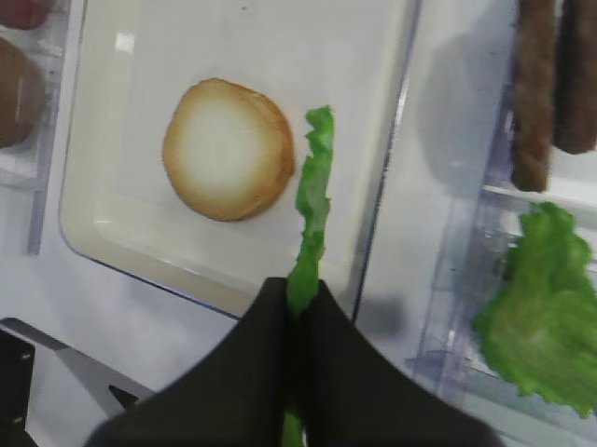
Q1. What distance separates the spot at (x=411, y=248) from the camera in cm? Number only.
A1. 27.2

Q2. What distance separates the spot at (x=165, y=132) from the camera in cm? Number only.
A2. 31.7

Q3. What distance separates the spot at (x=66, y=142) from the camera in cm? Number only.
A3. 35.9

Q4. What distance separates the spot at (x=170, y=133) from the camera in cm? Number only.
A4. 31.5

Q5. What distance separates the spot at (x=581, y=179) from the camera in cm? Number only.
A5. 23.4

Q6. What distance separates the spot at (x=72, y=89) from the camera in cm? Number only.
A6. 38.2

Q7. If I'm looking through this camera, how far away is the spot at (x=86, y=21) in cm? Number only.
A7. 35.0

